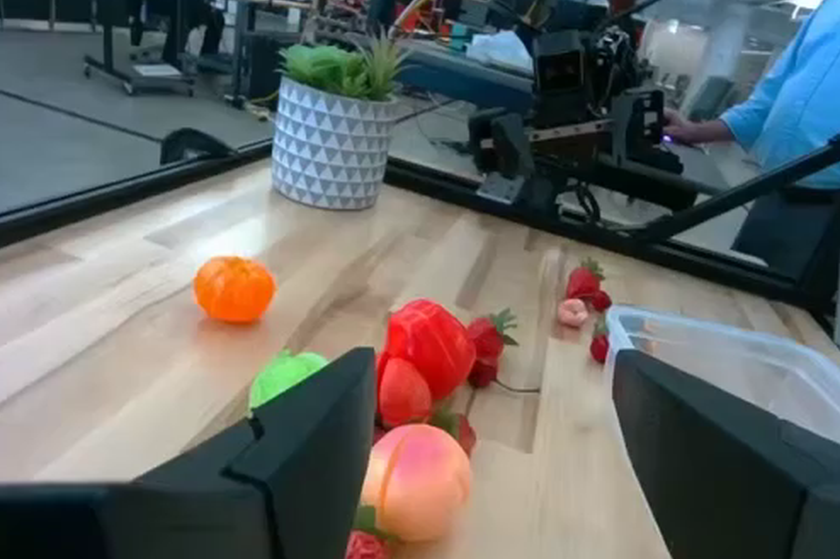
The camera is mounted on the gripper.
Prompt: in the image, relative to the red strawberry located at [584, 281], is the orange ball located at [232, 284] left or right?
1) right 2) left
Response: 2) left

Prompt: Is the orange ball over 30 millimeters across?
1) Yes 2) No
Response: 1) Yes

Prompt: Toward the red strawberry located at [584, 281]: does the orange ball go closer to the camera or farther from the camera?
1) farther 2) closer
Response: 1) farther

